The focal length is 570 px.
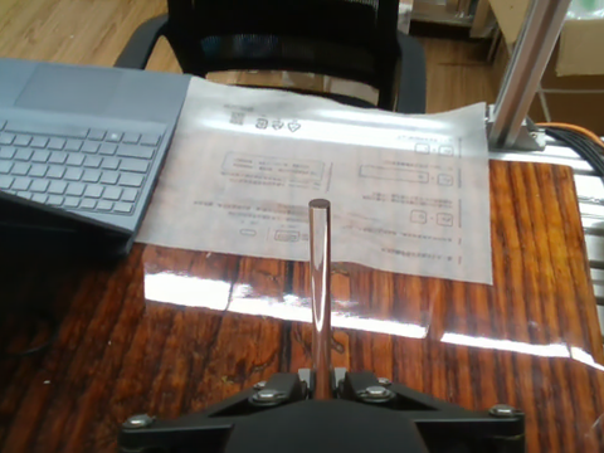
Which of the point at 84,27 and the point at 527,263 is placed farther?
the point at 84,27

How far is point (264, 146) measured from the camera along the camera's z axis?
62.4 cm

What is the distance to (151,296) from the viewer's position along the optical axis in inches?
20.57

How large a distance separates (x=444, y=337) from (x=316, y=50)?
0.916 metres

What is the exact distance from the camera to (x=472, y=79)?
73.78 inches

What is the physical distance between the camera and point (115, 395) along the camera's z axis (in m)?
0.471

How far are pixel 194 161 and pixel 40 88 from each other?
0.205 metres

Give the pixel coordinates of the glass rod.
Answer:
[320,277]

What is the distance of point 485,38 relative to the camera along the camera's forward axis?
1.983 m

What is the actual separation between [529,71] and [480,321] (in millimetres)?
243

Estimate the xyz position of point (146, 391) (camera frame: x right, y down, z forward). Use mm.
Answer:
(-125, 134, 471)

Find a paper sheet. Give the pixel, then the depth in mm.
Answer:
[329, 176], 597 mm

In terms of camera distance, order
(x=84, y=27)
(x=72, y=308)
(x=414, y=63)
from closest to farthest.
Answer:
(x=72, y=308), (x=414, y=63), (x=84, y=27)

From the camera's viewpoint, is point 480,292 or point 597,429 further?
point 480,292

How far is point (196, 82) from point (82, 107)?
0.128 m

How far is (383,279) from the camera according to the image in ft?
1.717

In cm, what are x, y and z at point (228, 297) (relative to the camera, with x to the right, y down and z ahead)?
(-6.6, 6.4, 51.9)

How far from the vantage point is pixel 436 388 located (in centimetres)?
46.3

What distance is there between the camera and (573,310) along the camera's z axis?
1.637 ft
